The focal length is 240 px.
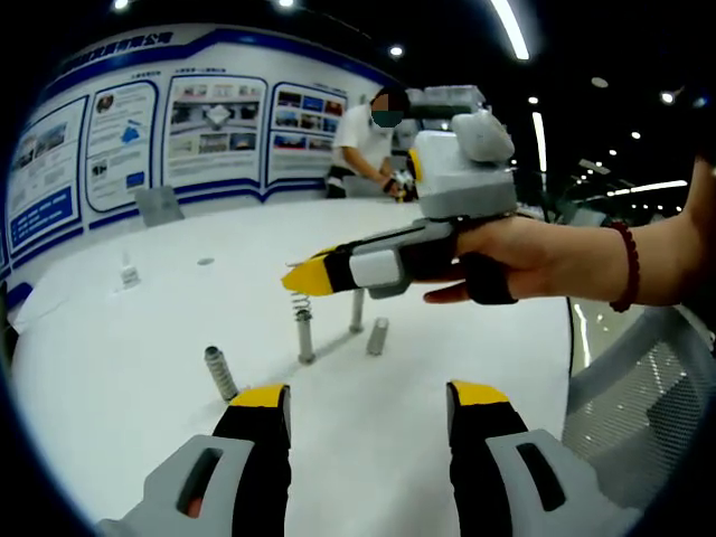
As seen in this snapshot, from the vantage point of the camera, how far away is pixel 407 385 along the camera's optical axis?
0.668 feet

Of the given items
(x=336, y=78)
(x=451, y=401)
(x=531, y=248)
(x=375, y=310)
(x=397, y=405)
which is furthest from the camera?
(x=336, y=78)

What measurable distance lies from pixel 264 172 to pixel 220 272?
6.665 feet

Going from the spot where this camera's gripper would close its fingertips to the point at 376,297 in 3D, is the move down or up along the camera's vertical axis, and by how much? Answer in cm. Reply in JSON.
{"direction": "up", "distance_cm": 4.2}

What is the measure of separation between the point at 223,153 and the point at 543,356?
2.343m

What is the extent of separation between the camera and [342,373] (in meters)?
0.213

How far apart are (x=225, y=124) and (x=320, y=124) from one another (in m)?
1.066

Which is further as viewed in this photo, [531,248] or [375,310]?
[375,310]

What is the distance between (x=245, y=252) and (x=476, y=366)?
47.8 centimetres

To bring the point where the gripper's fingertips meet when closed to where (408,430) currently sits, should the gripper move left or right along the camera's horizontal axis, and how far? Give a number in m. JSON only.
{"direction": "right", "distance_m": 0.033}

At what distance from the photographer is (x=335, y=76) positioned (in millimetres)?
2012

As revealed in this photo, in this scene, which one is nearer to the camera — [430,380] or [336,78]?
[430,380]

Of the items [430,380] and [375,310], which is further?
[375,310]

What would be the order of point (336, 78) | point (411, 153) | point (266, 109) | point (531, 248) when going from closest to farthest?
point (531, 248) → point (411, 153) → point (266, 109) → point (336, 78)

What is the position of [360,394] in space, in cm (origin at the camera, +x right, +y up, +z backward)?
(-0.3, -10.6, -19.1)

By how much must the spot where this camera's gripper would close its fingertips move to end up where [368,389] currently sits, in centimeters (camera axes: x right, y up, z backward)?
(0.1, -4.6, -8.1)

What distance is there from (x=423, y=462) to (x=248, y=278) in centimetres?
36.4

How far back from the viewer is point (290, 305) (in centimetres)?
30.9

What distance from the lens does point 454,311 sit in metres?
0.330

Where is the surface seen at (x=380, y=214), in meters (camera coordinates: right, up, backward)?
(0.074, 0.260, -1.001)

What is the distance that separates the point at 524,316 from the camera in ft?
1.068

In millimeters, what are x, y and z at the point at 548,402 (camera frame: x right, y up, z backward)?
(196, -136, -166)

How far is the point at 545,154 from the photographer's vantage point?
3488mm

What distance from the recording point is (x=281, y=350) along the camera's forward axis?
230 millimetres

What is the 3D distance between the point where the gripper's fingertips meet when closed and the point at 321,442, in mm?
80

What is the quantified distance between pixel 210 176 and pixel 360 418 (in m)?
2.216

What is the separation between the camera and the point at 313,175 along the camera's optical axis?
2.434 metres
